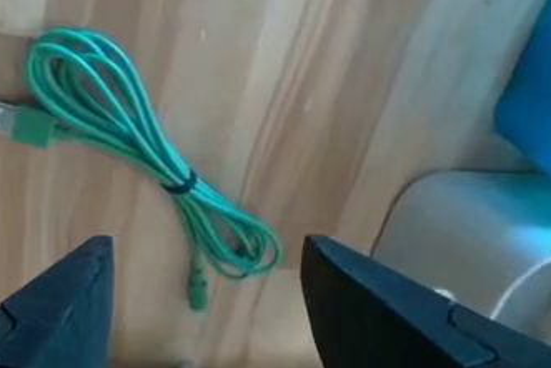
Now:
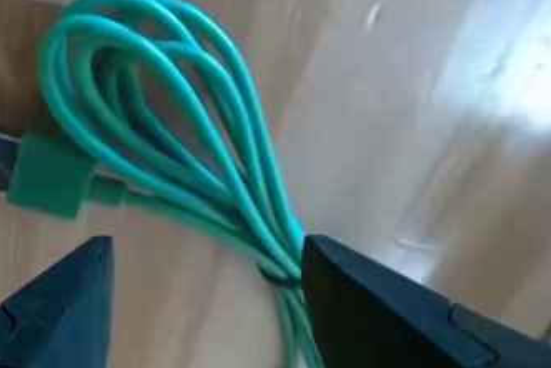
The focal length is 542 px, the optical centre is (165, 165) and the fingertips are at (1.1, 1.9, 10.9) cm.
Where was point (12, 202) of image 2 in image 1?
[13, 139]
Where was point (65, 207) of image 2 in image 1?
[41, 142]
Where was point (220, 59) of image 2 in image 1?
[117, 59]
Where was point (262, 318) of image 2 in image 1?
[168, 217]
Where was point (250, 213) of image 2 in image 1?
[142, 144]
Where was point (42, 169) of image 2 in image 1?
[29, 122]
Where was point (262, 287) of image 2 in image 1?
[165, 197]
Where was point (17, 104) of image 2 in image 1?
[15, 87]
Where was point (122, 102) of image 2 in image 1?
[69, 86]
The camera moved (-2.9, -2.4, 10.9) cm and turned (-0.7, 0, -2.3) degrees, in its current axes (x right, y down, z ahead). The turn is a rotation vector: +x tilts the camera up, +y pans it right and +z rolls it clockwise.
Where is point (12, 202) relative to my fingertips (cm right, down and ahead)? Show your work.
Match in image 1: (13, 139)
Lens distortion: small
With the camera's turn undone = (13, 139) rotated by (0.7, 0, 2.3) degrees = (14, 126)
Shift in y = 126 - 202 = -76 px
Pixels from centre = 126 - 165 = -39 px
Depth = (focal length · move down - pixels from centre · move ahead) / shift = (542 · (-2.4) - (-39) · 10.9) / (-76) = (-1300.8 - (-425.1)) / (-76) = -875.7 / (-76) = 11.5 cm
Right of the camera = (x - centre x) · depth / focal length = (12 - 165) · 11.5 / 542 = -3.2 cm
Down from the camera = (y - centre y) · depth / focal length = (202 - 165) · 11.5 / 542 = 0.8 cm
Offset = (right, down, depth) - fingertips = (-3.2, 0.8, 11.5) - (1.1, 1.9, 10.9) = (-4.3, -1.1, 0.6) cm
Between the fingers? maybe
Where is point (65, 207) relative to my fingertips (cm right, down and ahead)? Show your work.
Match in image 1: (41, 142)
Lens distortion: small
With the camera's turn undone = (41, 142) rotated by (0.7, 0, 2.3) degrees = (42, 130)
Shift in y = 130 - 207 = -77 px
Pixels from centre = 130 - 165 = -35 px
Depth = (focal length · move down - pixels from centre · move ahead) / shift = (542 · (-2.4) - (-35) · 10.9) / (-77) = (-1300.8 - (-381.5)) / (-77) = -919.3 / (-77) = 11.9 cm
Right of the camera = (x - centre x) · depth / focal length = (65 - 165) · 11.9 / 542 = -2.2 cm
Down from the camera = (y - centre y) · depth / focal length = (207 - 165) · 11.9 / 542 = 0.9 cm
Offset = (right, down, depth) - fingertips = (-2.2, 0.9, 11.9) - (1.1, 1.9, 10.9) = (-3.3, -1.0, 1.0) cm
Between the fingers? maybe
